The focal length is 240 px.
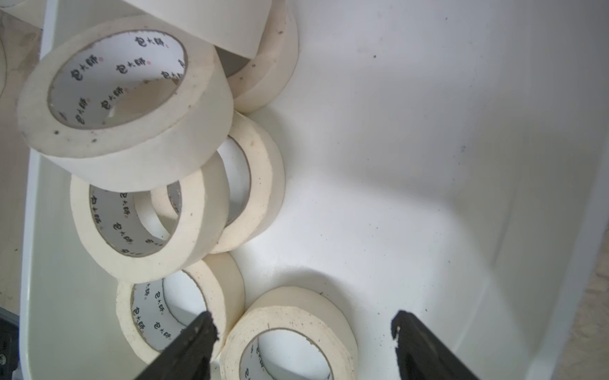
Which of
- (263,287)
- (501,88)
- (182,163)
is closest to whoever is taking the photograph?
(182,163)

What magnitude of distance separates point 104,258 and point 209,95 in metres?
0.148

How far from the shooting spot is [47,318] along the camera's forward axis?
0.631 feet

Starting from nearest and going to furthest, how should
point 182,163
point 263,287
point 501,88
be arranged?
point 182,163 < point 501,88 < point 263,287

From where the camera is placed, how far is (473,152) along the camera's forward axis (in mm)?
191

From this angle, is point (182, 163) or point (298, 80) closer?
point (182, 163)

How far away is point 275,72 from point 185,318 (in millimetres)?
250

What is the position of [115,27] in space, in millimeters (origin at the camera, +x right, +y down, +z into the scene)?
(-129, -103, 163)

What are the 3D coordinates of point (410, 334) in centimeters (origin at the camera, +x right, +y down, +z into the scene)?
(3.8, 4.8, 8.3)

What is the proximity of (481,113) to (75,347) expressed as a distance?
1.299 ft

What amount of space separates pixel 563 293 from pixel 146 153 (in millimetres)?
217

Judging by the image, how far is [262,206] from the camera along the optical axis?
0.633ft

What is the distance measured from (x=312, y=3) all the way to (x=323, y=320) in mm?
255

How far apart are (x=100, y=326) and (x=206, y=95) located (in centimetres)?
24.3

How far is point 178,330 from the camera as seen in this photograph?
248 mm

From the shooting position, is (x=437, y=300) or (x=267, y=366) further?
(x=267, y=366)

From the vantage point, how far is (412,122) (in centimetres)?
20.0

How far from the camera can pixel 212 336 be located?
94mm

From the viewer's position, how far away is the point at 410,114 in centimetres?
20.0

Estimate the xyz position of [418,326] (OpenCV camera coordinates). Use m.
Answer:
(0.040, 0.045, 0.082)

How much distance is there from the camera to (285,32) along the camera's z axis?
184mm

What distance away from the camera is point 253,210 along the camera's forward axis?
19.5cm

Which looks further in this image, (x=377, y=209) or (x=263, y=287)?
(x=263, y=287)
